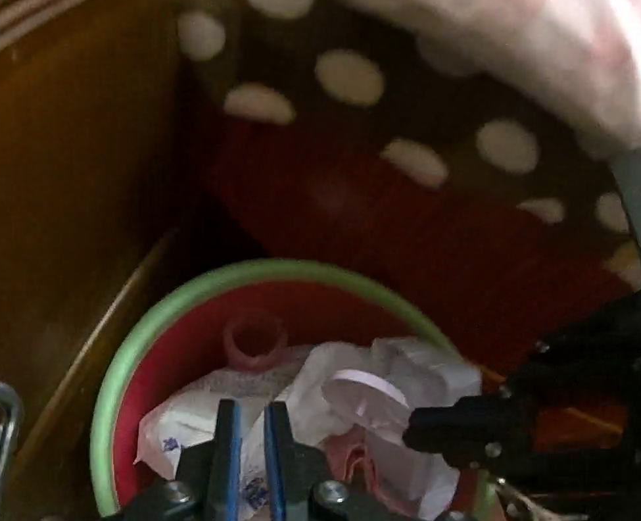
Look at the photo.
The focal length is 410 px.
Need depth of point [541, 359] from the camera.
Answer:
16.6 centimeters
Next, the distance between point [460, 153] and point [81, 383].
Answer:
22.6 centimeters
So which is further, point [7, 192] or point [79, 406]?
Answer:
point [79, 406]
